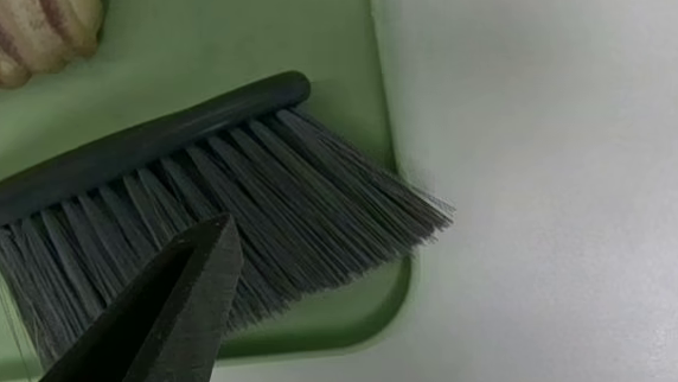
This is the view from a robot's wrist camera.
(1) Check if pixel [251, 244] is closer to camera than pixel [218, 286]. Answer yes or no.
Solution: no
(2) Camera distance of pixel [453, 288]? A rough figure will do.
Solution: 11 inches
(3) How far away from the viewer does pixel [23, 32] sit? A rough figure will do.
Solution: 10 inches
(4) Say the depth of pixel [255, 141]. A rough figure will do.
Solution: 10 inches
